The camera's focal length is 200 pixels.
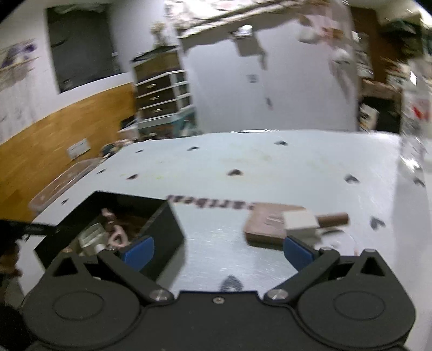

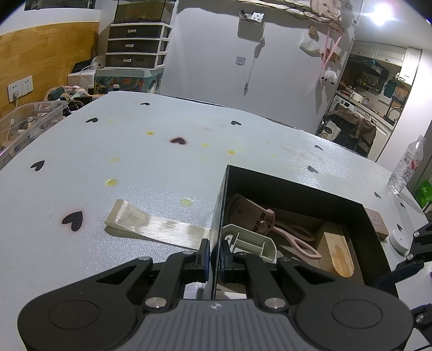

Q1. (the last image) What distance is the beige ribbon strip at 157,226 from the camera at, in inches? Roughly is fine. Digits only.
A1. 8

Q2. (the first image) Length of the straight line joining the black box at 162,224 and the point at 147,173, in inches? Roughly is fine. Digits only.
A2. 12

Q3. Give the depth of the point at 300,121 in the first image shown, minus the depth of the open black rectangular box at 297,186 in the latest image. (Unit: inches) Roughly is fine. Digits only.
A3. 37

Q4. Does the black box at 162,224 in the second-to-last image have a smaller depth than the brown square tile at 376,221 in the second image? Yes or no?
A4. yes

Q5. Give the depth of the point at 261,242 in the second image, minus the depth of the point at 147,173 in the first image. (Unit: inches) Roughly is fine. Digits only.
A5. -12

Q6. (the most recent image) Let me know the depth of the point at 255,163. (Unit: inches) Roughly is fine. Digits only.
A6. 14

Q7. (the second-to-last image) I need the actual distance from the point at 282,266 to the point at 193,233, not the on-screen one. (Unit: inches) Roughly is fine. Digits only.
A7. 5

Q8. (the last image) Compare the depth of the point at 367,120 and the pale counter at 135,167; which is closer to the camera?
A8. pale counter at 135,167

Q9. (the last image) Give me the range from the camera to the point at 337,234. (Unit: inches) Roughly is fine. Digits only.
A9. 9

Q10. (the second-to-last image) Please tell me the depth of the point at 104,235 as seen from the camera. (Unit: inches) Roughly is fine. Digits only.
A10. 11

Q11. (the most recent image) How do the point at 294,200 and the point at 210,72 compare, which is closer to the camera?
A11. point at 294,200

